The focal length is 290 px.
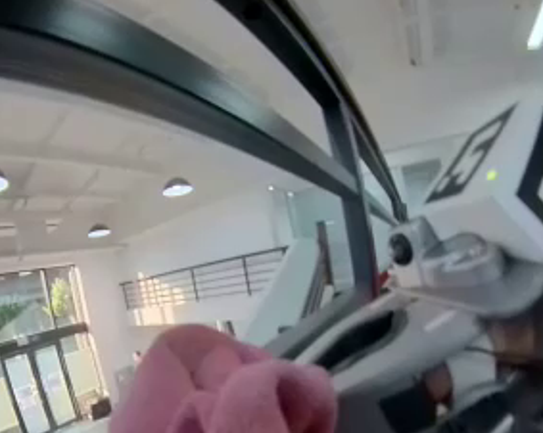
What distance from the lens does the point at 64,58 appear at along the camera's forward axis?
0.130m

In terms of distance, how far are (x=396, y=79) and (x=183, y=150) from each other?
3.802m

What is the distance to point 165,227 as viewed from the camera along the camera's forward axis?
682.3cm

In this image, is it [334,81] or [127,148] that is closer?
[334,81]

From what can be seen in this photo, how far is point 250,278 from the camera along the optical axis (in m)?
5.711

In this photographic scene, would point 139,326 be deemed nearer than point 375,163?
No

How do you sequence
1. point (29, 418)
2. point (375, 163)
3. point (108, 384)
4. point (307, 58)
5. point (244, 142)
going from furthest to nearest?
point (108, 384) → point (29, 418) → point (375, 163) → point (307, 58) → point (244, 142)

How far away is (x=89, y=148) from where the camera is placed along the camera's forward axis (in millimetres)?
4532

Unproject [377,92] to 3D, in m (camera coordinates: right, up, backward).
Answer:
(1.673, 2.017, -4.672)

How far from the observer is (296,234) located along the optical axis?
6.188m

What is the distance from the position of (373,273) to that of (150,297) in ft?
23.720

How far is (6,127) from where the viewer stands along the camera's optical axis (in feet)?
10.618

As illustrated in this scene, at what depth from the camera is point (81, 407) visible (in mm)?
5326

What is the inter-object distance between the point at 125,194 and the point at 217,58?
4.271 metres

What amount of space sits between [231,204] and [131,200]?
102.35 inches

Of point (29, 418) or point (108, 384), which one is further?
point (108, 384)

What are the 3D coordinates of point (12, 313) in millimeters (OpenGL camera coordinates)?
(-6039, -1871, -4889)

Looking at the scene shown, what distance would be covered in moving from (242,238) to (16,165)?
14.717 ft

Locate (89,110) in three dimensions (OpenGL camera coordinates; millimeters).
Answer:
(-2560, 1708, -3839)

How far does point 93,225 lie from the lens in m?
6.508

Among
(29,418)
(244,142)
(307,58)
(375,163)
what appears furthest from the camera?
(29,418)

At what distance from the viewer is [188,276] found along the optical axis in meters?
6.313

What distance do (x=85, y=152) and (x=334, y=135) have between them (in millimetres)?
5333
